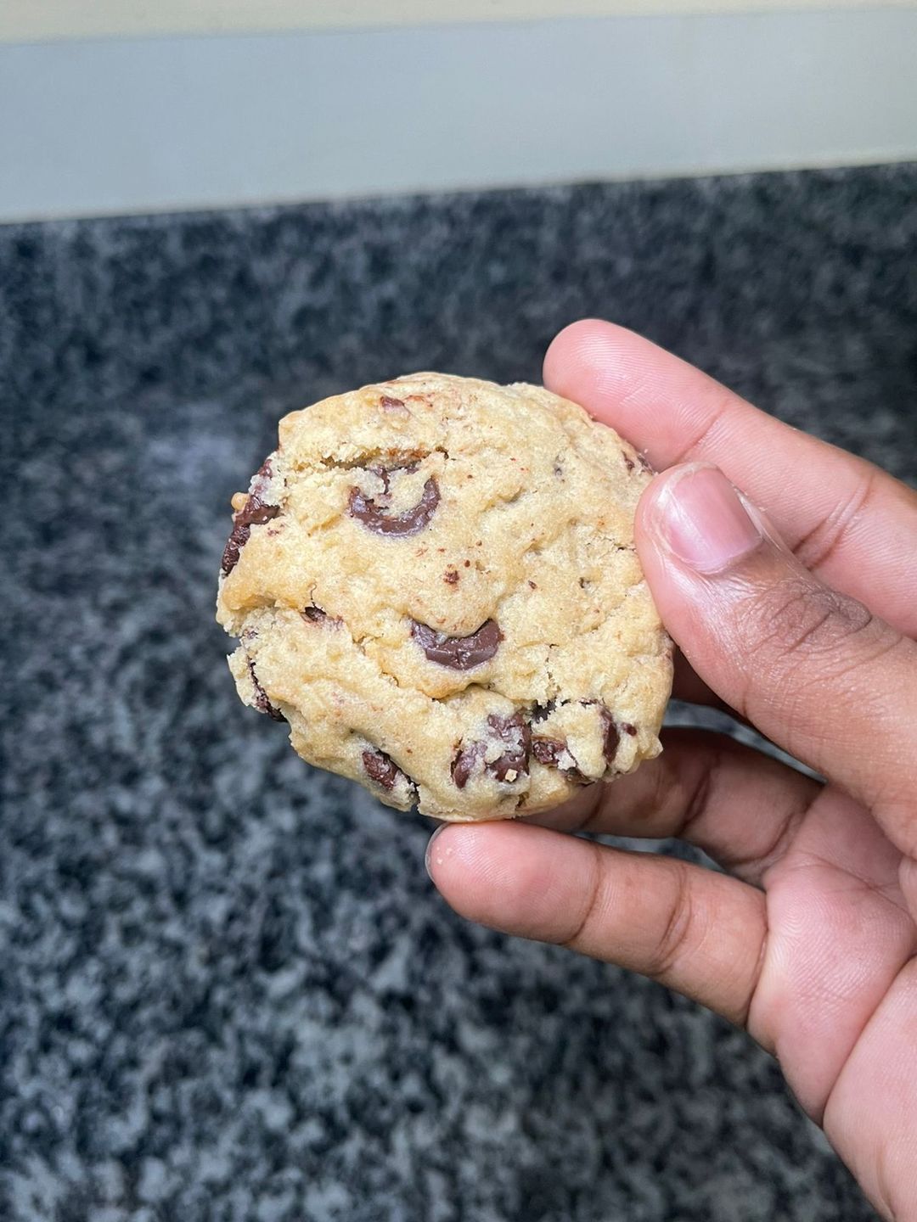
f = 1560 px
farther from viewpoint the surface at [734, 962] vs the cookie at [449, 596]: surface at [734, 962]
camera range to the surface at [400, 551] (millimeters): 219
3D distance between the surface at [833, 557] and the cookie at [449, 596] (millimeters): 90
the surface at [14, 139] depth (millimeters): 304
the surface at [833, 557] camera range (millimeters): 275
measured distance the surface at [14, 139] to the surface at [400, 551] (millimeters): 144
